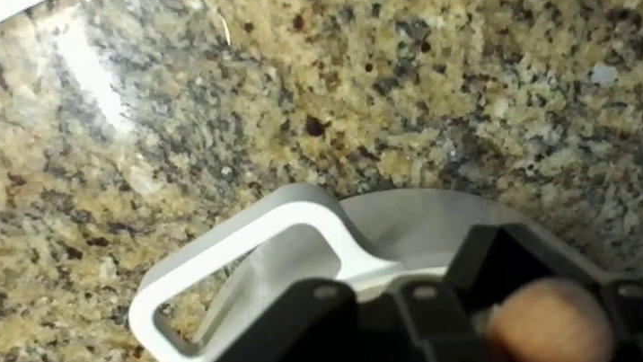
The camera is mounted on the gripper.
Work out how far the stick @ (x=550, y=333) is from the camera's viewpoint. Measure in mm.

108

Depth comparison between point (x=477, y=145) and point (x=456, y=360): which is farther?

point (x=477, y=145)

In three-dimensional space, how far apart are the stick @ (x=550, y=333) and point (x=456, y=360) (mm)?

21

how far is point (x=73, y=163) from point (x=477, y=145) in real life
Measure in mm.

186

